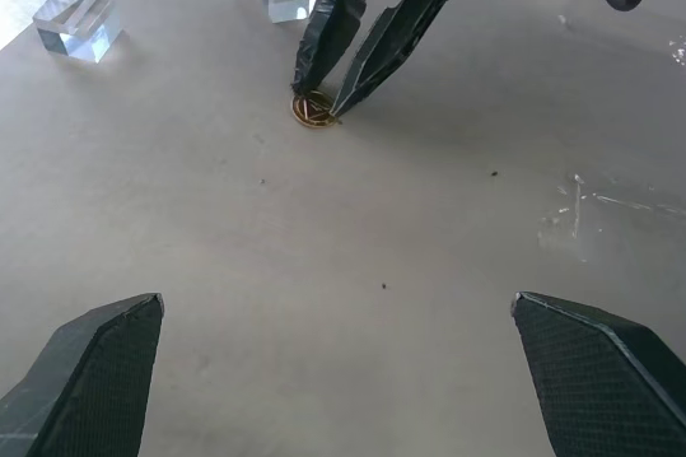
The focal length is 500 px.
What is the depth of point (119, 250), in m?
0.186
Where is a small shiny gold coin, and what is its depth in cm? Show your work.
Pixel: (311, 107)
Edges: (292, 114), (331, 106)
Size in the image = √((331 - 292)² + (114 - 106)²) = 40 px
True size ≈ 1.9 cm
Depth = focal length × true size / size in the image = 500 × 1.9 / 40 = 23.8 cm
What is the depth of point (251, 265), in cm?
18.7
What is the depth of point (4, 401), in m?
0.062
